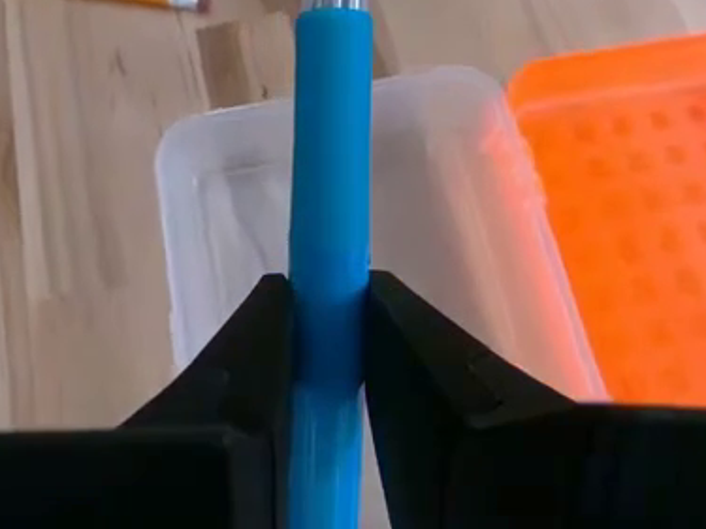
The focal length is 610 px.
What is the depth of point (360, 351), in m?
0.09
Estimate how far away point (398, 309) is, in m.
0.09
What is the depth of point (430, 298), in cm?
23.8
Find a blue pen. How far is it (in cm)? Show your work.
Position in the image: (334, 32)
Endpoints: (290, 222), (367, 223)
Size in pixels = √((367 − 290)² + (223 − 222)²) = 77 px
Physical size ≈ 1.2 cm
Distance = focal length × physical size ÷ size in pixels = 610 × 1.2 ÷ 77 = 9.5 cm
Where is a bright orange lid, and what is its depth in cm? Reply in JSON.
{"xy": [689, 132], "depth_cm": 25.5}
